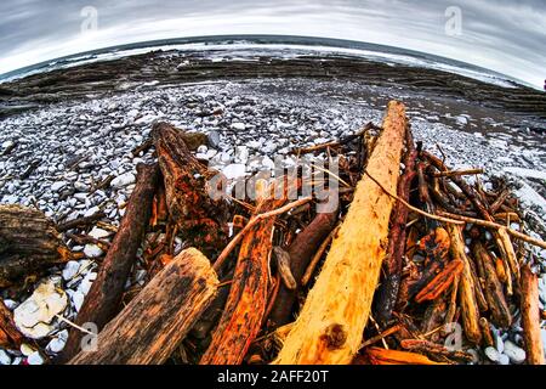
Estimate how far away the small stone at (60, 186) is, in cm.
364.1
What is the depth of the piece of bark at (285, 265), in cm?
229.7
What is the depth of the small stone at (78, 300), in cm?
236.5
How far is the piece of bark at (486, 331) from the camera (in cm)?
215.4
